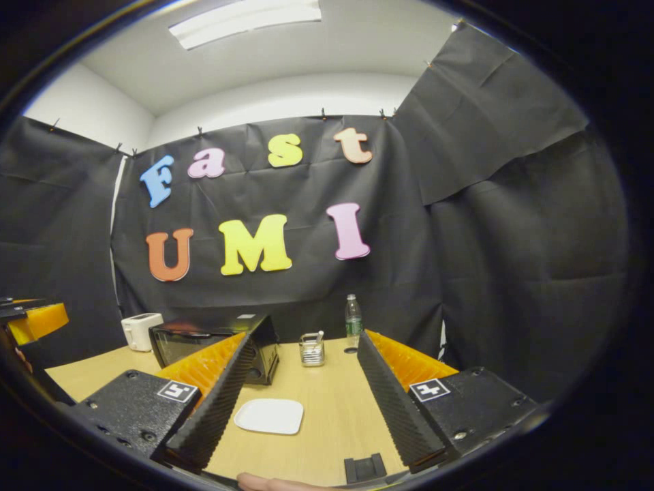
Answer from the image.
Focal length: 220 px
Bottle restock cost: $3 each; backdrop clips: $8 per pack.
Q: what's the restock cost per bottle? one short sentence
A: Each bottle costs $3 to restock.
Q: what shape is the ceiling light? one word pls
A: Rectangular
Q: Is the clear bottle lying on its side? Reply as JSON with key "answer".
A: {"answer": "no"}
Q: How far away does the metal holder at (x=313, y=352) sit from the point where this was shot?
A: Approximately 62.7 centimetres.
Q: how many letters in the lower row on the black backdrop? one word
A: Three
